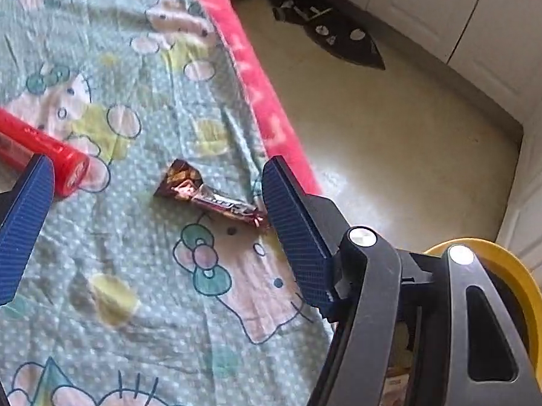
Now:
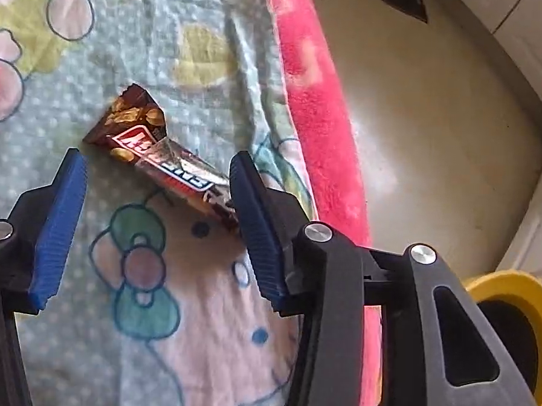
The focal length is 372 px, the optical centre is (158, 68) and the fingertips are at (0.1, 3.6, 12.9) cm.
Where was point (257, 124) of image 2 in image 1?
[251, 170]
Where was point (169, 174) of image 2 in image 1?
[210, 203]
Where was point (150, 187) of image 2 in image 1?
[199, 213]
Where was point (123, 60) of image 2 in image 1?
[166, 146]
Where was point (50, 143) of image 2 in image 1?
[135, 199]
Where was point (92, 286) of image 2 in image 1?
[178, 272]
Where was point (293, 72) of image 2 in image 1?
[267, 137]
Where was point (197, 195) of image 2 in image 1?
[228, 211]
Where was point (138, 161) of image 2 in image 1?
[191, 198]
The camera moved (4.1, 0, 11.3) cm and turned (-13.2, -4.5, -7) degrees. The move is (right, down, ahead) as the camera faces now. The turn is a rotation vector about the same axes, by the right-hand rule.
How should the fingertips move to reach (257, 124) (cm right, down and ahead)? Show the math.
Match in image 1: (251, 170)
Lens distortion: too large to triangulate
Depth ≈ 15.3 cm
Right of the camera ≈ 4.2 cm
Down from the camera ≈ 2.4 cm
From the fingertips = (right, down, depth) − fingertips = (4.2, 2.4, 15.3) − (0.1, 3.6, 12.9) = (4.1, -1.2, 2.4) cm
Would the fingertips close on that exact spot? no
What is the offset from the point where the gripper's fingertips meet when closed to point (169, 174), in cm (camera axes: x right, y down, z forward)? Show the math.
Match in image 1: (210, 203)
Lens distortion: small
Without the rotation = (210, 203) rotated by (13.2, 4.5, 7) degrees = (225, 120)
Disparity in x = 225 − 169 = 56 px
Pixels from centre = 225 − 158 = 67 px
Depth = (focal length × move right − pixels from centre × move ahead) ÷ disparity = (372 × 4.1 − 67 × 11.3) ÷ 56 = (1525.2 − 757.1) ÷ 56 = 768.1 ÷ 56 = 13.7 cm
Right of the camera ≈ 0.4 cm
Down from the camera ≈ 4.1 cm
From the fingertips = (right, down, depth) − fingertips = (0.4, 4.1, 13.7) − (0.1, 3.6, 12.9) = (0.3, 0.5, 0.8) cm
Would the fingertips close on that exact spot? maybe
